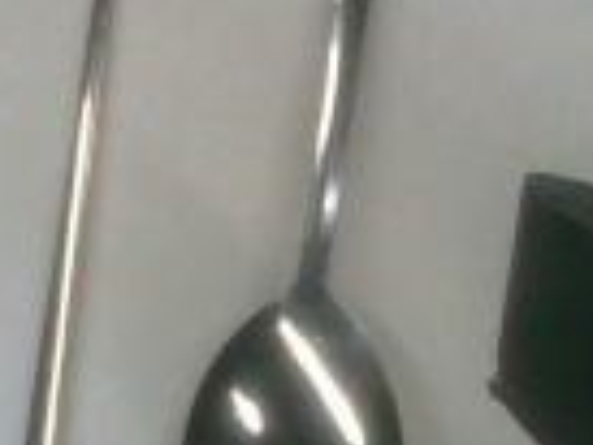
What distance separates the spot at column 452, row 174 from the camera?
about 20.1 cm
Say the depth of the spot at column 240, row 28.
about 22.0 cm
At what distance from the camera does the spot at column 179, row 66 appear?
about 21.6 cm
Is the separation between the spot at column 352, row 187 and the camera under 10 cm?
no
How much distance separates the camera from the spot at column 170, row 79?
about 21.4 cm
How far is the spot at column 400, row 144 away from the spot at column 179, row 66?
about 5.3 cm
